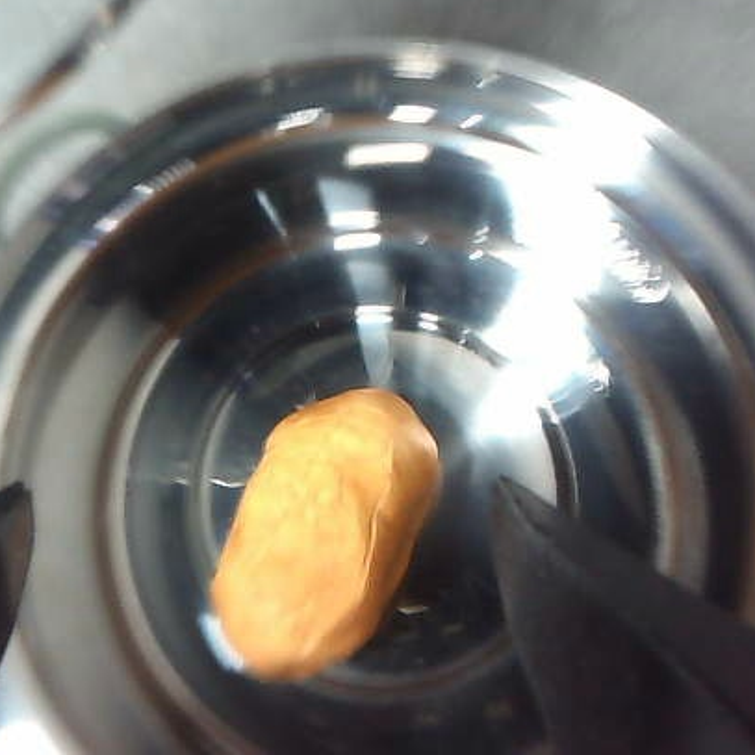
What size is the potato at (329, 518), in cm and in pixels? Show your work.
True size ≈ 8.8 cm
Edges: (261, 676), (385, 392)
Size in pixels = √((385 − 261)² + (676 − 392)²) = 310 px
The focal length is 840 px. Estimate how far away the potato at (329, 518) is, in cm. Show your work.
Distance from the camera = focal length × true size ÷ size in pixels = 840 × 8.8 ÷ 310 = 23.8 cm
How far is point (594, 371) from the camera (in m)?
0.265
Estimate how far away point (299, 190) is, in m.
0.281
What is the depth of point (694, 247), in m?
0.205
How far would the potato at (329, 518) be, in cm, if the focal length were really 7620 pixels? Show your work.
Distance from the camera = focal length × true size ÷ size in pixels = 7620 × 8.8 ÷ 310 = 216.3 cm
